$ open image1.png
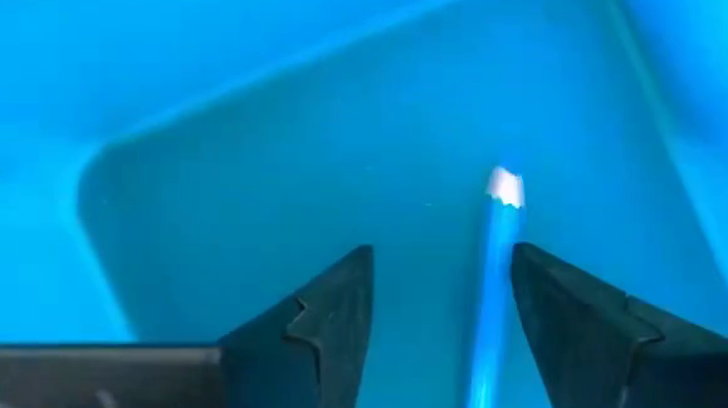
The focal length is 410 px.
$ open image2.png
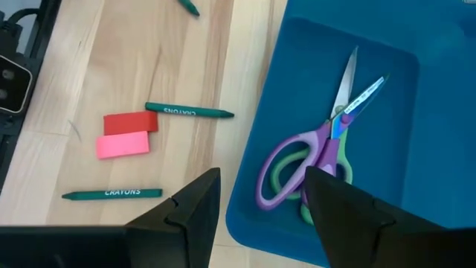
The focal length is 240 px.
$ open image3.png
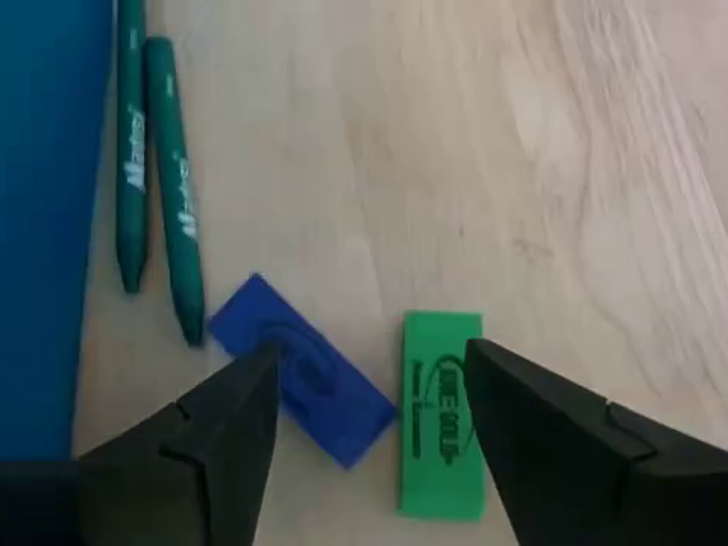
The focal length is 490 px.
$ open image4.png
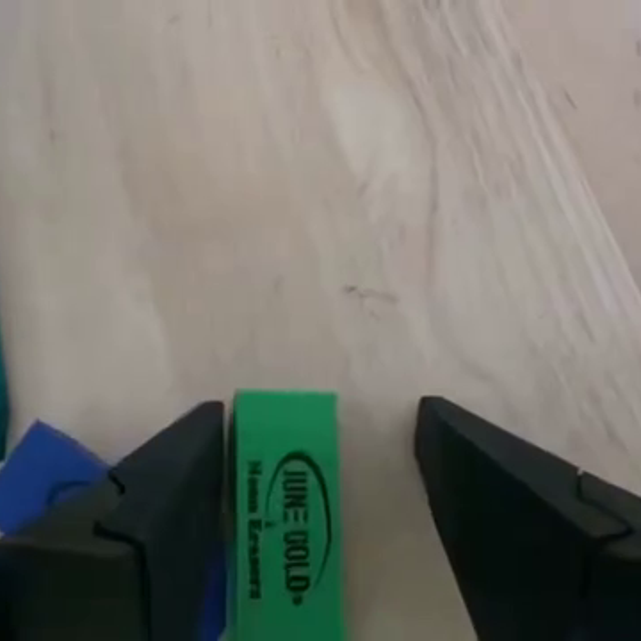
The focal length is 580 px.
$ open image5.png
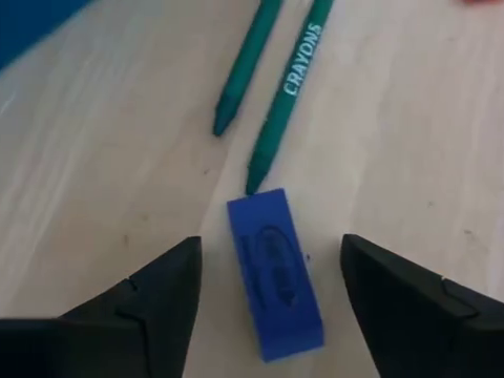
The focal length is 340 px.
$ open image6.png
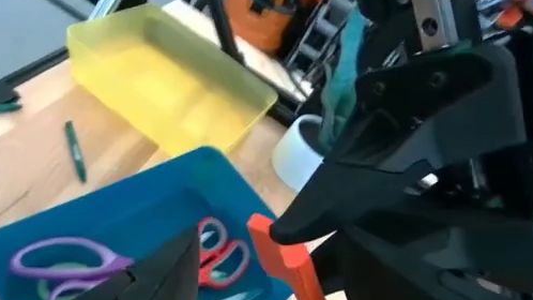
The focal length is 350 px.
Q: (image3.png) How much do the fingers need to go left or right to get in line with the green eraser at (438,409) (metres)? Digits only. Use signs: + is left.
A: -0.015
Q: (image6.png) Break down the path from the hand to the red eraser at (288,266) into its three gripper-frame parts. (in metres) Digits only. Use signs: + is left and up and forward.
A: -0.005, -0.003, -0.010
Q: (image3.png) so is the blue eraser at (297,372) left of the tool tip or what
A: yes
